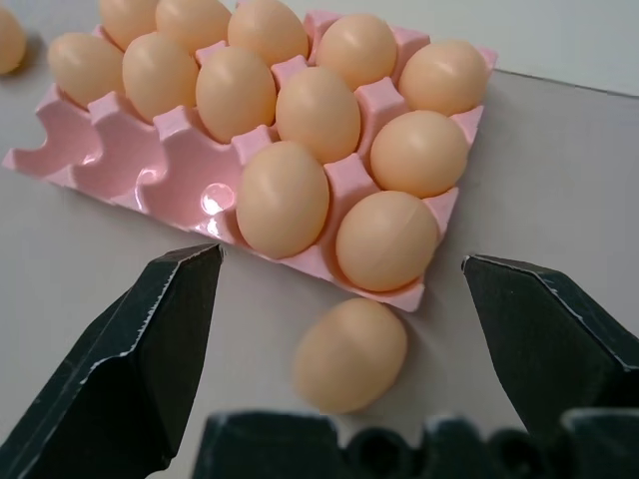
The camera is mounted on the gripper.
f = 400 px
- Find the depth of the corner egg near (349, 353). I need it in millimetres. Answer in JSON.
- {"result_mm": 147}
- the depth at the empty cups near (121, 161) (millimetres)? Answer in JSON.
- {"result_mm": 216}
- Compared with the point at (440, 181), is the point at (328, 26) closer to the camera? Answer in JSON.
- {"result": false}
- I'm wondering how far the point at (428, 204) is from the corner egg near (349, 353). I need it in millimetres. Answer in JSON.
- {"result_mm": 68}
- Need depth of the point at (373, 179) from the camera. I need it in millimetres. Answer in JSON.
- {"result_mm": 179}
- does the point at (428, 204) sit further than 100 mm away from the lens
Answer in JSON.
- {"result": true}
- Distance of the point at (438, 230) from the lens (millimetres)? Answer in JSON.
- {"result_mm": 157}
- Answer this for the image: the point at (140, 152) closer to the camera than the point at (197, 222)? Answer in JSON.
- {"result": false}
